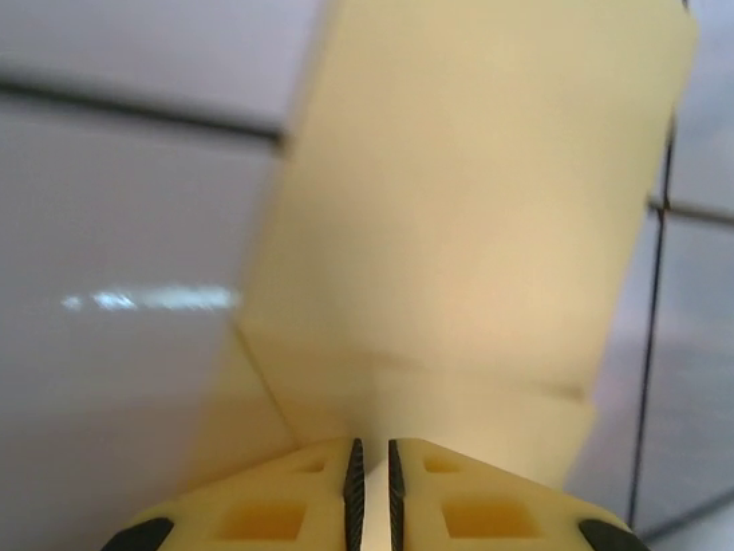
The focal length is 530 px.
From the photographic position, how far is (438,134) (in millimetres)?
100

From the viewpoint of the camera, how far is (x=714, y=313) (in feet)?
0.568

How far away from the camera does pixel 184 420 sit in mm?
79

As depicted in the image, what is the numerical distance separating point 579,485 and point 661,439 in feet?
0.134

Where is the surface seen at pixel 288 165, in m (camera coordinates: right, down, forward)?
(-0.012, -0.018, 0.084)

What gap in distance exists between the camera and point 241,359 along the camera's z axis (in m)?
0.083

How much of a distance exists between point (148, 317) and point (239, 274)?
0.014 m

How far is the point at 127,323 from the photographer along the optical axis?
0.240 ft

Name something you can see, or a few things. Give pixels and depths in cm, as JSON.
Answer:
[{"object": "yellow paper sheet", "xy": [477, 212], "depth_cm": 10.8}]

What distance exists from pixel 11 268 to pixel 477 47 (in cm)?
8.8

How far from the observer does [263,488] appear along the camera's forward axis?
0.235 ft

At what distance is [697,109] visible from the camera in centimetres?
15.5

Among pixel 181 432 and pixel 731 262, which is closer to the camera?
pixel 181 432

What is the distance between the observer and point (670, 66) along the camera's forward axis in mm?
144

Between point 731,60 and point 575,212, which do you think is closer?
point 575,212

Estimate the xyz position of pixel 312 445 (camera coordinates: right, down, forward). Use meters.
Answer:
(-0.009, 0.028, 0.088)
